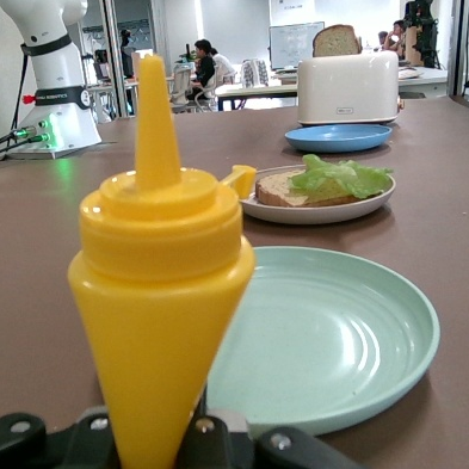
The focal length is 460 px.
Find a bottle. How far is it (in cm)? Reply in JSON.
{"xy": [155, 282], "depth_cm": 9.4}
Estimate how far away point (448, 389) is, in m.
0.244
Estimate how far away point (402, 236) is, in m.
0.446
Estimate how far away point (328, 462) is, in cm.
10.2
